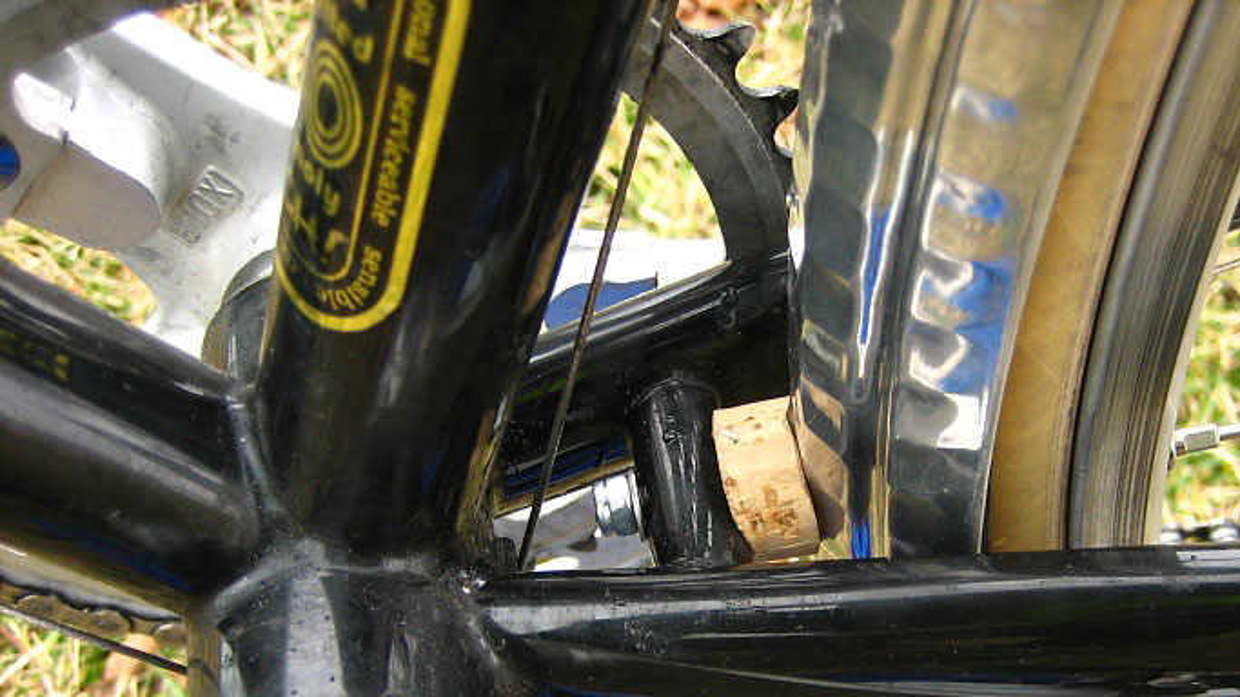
- max dimension of the wood-colored cork (cm): 2.4
- the wood-colored cork observed depth (cm): 33.0
